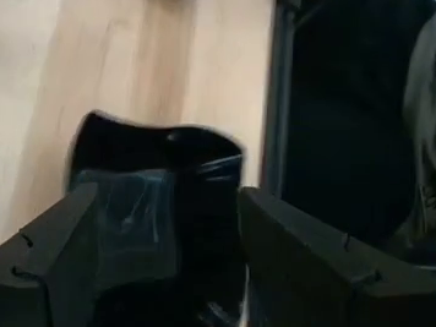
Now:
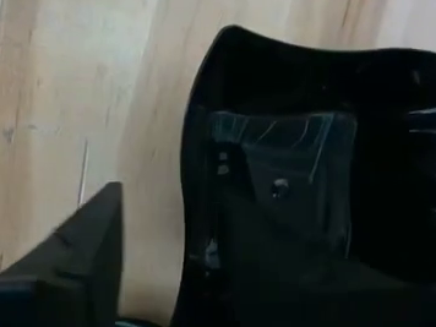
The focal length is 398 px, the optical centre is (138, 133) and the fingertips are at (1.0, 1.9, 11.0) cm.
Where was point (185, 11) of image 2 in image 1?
[58, 99]
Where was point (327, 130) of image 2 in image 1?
[154, 181]
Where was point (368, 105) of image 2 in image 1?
[176, 162]
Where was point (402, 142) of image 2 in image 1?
[198, 186]
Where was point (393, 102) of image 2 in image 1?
[190, 159]
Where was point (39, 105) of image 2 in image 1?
out of view
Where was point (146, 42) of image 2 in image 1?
[30, 120]
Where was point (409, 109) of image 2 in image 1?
[200, 160]
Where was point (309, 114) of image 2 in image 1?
[142, 170]
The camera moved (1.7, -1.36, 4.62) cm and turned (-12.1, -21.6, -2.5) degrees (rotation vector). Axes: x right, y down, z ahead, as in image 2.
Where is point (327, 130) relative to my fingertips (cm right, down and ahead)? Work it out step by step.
Same point in image 1: (154, 181)
Lens distortion: small
Corrected for the turn = (154, 181) rotated by (12.1, 21.6, 2.5) degrees = (314, 100)
Disparity in y = 100 - 130 = -30 px
Pixels from centre = 100 - 133 = -33 px
Depth = (focal length * move down - pixels from centre * move ahead) / disparity = (398 * (-1.36) - (-33) * 4.62) / (-30) = (-541.28 - (-152.46)) / (-30) = -388.82 / (-30) = 13.0 cm
Right of the camera = (x - centre x) * depth / focal length = (327 - 138) * 13.0 / 398 = 6.2 cm
Down from the camera = (y - centre y) * depth / focal length = (130 - 133) * 13.0 / 398 = -0.1 cm
Offset = (right, down, depth) - fingertips = (6.2, -0.1, 13.0) - (1.0, 1.9, 11.0) = (5.2, -2.0, 2.0) cm
Would closing now pinch that exact spot? no
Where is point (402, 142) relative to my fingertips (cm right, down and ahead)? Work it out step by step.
Same point in image 1: (198, 186)
Lens distortion: small
Corrected for the turn = (198, 186) rotated by (12.1, 21.6, 2.5) degrees = (368, 109)
Disparity in x = 368 - 402 = -34 px
Pixels from centre = 368 - 138 = 230 px
Depth = (focal length * move right - pixels from centre * move ahead) / disparity = (398 * 1.7 - 230 * 4.62) / (-34) = (676.6 - 1062.6) / (-34) = -386 / (-34) = 11.4 cm
Right of the camera = (x - centre x) * depth / focal length = (402 - 138) * 11.4 / 398 = 7.6 cm
Down from the camera = (y - centre y) * depth / focal length = (142 - 133) * 11.4 / 398 = 0.3 cm
Offset = (right, down, depth) - fingertips = (7.6, 0.3, 11.4) - (1.0, 1.9, 11.0) = (6.6, -1.6, 0.4) cm
Would closing now pinch that exact spot? no
